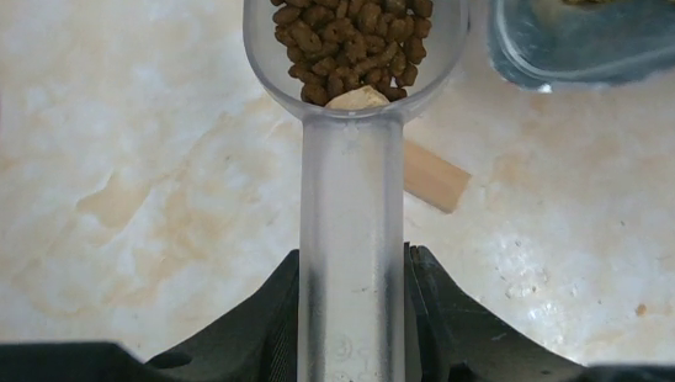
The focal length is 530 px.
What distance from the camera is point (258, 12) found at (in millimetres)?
143

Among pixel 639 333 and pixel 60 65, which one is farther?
pixel 60 65

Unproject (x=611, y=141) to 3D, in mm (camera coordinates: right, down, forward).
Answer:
(171, -31, 322)

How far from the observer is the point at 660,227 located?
1.026 feet

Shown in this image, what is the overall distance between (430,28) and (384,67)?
1.7cm

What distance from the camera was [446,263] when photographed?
306mm

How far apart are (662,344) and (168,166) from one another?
306mm

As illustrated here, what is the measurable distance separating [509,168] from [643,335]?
12.4cm

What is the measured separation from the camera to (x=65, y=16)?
331 mm

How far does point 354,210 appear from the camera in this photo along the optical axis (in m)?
0.12

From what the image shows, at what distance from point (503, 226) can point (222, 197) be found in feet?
0.54

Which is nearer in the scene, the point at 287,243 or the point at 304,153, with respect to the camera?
the point at 304,153

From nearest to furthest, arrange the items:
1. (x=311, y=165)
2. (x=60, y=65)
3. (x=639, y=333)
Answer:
(x=311, y=165)
(x=639, y=333)
(x=60, y=65)

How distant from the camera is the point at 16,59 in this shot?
32.5cm

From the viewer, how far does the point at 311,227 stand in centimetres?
12.2

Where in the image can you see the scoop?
(351, 153)

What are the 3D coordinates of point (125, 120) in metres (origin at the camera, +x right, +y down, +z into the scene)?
(-0.125, -0.042, 0.319)

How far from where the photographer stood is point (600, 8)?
0.30 metres
